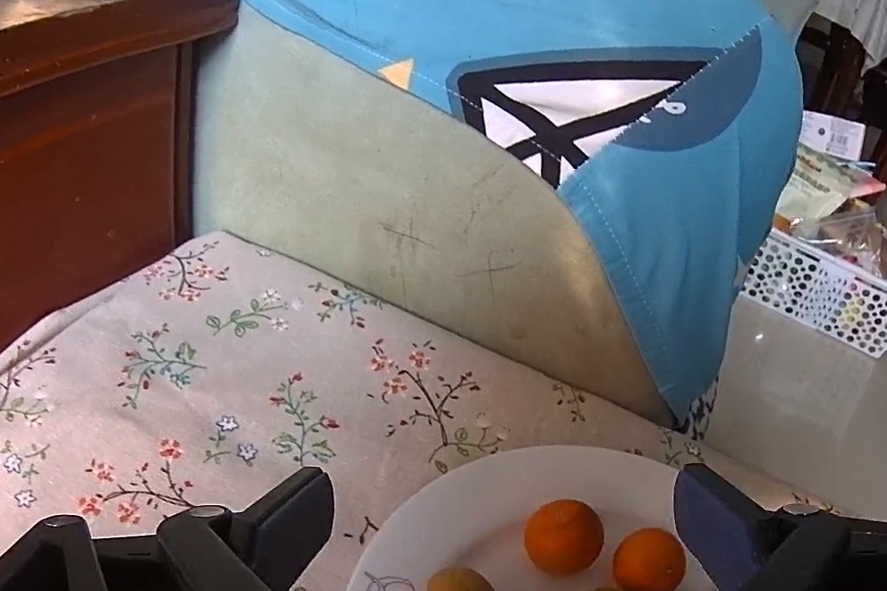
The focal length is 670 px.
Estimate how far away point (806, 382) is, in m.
1.065
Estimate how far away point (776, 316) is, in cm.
119.1
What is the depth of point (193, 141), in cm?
36.8
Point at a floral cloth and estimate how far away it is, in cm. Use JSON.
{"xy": [224, 369], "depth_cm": 30.5}
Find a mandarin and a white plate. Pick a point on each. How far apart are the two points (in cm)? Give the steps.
Mandarin: at (561, 531), depth ≈ 24.7 cm
White plate: at (468, 519), depth ≈ 26.1 cm
Offset in the image plane ≈ 3.7 cm
Depth offset = 26.1 - 24.7 = 1.4 cm
Straight-line distance = sqrt(offset in the image plane^2 + depth offset^2) = sqrt(3.7^2 + 1.4^2) = 4.0 cm
